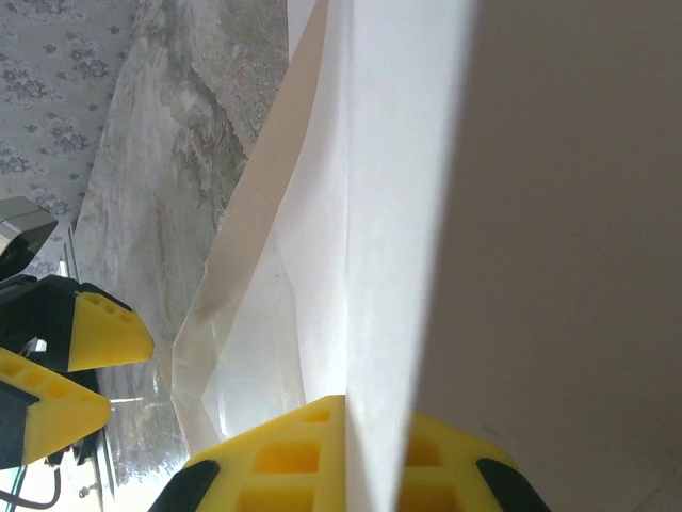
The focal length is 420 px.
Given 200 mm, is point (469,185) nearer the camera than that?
Yep.
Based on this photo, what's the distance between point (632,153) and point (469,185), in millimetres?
45 mm.
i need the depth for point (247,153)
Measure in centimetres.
26.2 cm.
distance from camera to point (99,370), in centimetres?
44.4 cm.
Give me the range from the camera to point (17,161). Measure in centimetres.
60.6 cm.
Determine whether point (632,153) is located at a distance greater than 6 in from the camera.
Nope.
